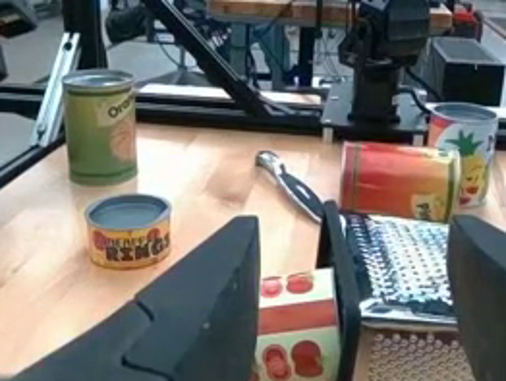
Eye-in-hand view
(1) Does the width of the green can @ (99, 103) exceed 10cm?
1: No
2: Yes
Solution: 1
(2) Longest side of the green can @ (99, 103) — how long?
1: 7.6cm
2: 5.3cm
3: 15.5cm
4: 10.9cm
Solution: 4
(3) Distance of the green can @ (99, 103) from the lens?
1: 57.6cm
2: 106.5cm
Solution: 1
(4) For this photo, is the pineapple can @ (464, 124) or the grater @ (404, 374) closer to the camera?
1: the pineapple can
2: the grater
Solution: 2
